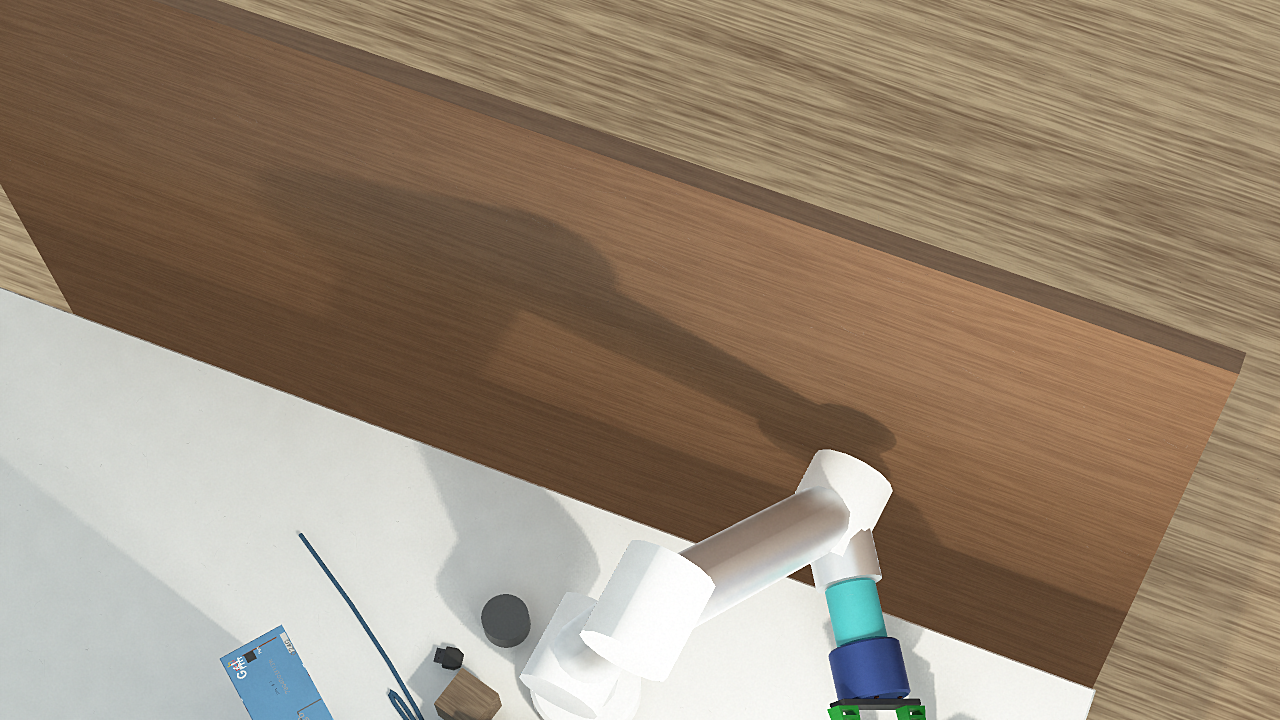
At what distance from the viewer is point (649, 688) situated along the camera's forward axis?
8.398 ft

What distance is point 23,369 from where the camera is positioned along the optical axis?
2.71 meters

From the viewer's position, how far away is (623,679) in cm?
252.8

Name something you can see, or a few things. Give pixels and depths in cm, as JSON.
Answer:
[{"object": "plug", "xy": [449, 658], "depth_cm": 256.7}, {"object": "cap", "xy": [506, 620], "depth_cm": 256.2}]

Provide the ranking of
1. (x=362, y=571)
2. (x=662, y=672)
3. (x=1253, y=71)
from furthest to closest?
(x=1253, y=71) > (x=362, y=571) > (x=662, y=672)

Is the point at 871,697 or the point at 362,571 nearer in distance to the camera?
the point at 871,697

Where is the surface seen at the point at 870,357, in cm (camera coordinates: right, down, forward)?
(20.7, -0.2, 240.8)

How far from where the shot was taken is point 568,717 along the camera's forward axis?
8.252 ft

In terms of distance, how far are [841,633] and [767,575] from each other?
0.15 meters

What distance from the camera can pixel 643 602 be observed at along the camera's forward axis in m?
2.17

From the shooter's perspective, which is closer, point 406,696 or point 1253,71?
point 406,696

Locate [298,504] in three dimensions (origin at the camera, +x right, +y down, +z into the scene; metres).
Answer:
(-0.336, 0.142, 2.642)

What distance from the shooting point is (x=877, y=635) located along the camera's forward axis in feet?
8.00

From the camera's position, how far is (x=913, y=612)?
301.5 centimetres

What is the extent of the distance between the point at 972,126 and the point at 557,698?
4.534 feet

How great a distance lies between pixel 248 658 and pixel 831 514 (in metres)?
0.54

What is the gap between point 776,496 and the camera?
2841 mm

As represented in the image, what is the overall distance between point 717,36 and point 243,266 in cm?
100.9
